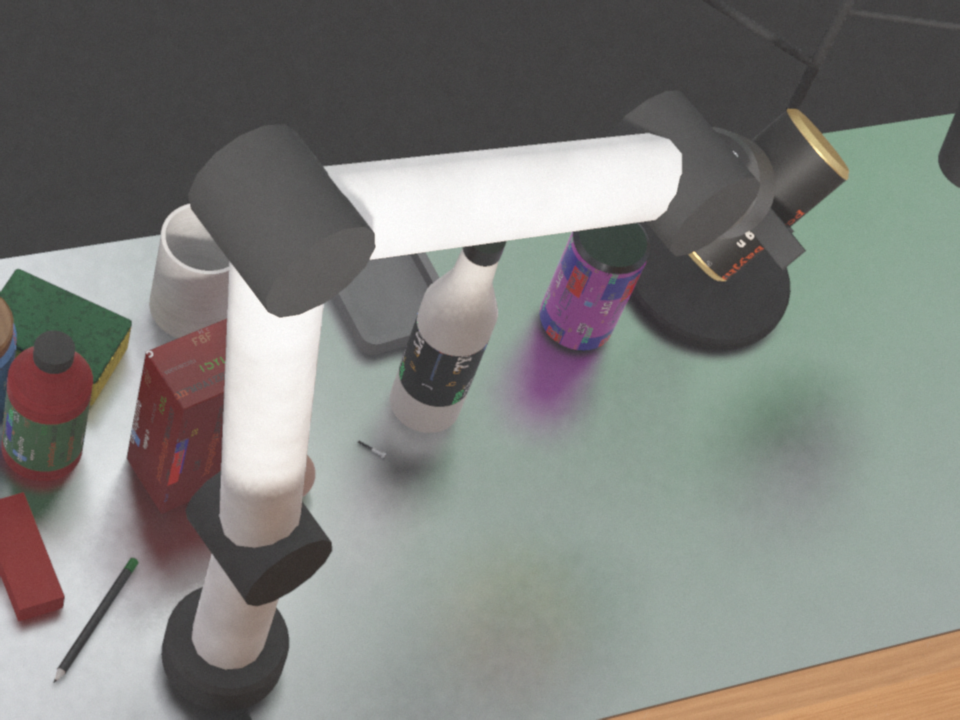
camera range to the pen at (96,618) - 1.7 meters
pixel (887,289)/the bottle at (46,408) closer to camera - the bottle at (46,408)
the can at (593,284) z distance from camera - 1.9 meters
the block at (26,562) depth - 1.7 meters
